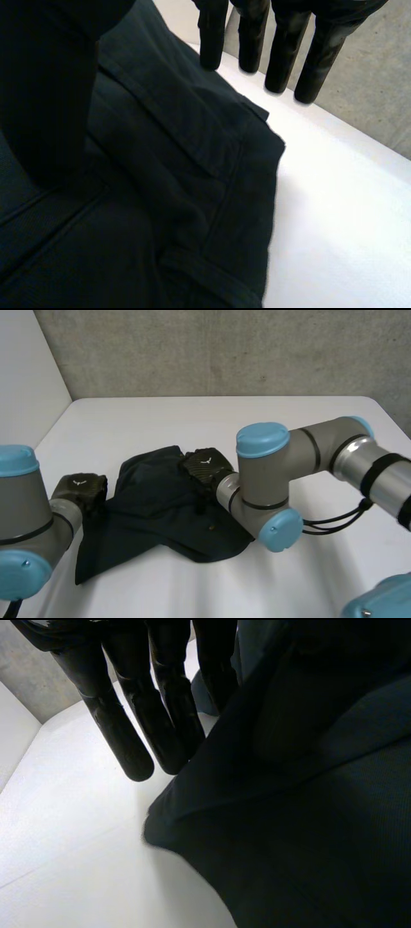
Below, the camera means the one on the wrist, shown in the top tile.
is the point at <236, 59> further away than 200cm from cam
No
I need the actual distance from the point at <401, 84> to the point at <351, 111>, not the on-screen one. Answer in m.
The distance is about 0.101m.
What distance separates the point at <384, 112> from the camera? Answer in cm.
52.1cm from the camera.
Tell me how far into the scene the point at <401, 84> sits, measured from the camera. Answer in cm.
About 49.7cm from the camera.
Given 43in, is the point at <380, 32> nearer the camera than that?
Yes
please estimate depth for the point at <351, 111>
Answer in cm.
Its depth is about 56.9cm.
